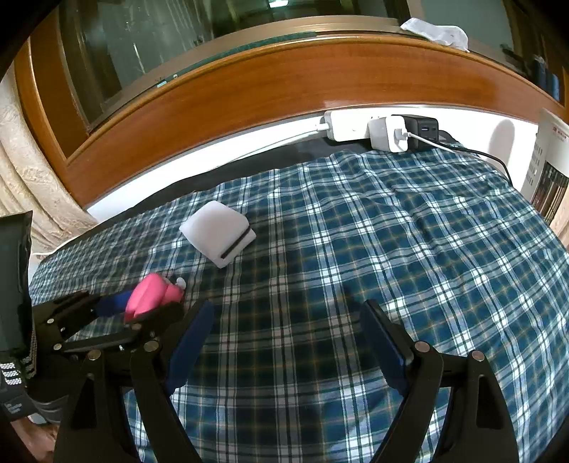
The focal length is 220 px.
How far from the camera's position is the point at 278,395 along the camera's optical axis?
4.11 inches

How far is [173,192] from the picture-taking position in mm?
310

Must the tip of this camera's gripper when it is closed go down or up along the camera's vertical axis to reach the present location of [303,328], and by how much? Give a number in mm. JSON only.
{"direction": "down", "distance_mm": 19}

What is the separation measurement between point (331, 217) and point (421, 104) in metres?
0.27

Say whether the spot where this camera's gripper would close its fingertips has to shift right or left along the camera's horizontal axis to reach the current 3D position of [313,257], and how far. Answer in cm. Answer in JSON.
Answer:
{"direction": "right", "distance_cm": 2.0}

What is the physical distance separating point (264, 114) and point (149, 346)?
294 mm

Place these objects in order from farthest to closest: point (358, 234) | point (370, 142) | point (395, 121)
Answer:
point (370, 142)
point (395, 121)
point (358, 234)

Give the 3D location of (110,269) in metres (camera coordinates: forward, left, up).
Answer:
(0.228, 0.240, -0.038)

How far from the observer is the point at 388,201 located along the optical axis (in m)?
0.19

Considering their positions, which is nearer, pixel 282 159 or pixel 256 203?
pixel 256 203

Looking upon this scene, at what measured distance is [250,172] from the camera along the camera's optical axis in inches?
11.32

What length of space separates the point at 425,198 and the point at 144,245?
1.069 feet

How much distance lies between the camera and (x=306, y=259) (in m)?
0.17

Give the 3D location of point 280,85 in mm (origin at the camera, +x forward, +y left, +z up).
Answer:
(235, 7, 204)

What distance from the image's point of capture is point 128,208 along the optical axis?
342 millimetres

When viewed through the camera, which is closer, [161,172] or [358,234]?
[358,234]

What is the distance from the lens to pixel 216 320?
0.15 m

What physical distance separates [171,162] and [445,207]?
14.70 inches

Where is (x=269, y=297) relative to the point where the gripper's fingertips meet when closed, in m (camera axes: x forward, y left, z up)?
(0.023, 0.013, -0.004)

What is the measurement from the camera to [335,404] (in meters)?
0.09

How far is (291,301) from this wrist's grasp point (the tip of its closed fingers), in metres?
0.02

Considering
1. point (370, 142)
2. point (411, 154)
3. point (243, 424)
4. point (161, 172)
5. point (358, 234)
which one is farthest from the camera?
point (161, 172)

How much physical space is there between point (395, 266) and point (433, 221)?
62 millimetres

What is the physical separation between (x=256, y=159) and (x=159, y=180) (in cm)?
17.3

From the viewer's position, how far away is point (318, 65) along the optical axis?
0.21 metres

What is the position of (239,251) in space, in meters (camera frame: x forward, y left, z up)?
(0.185, 0.040, -0.009)

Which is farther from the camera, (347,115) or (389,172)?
(347,115)
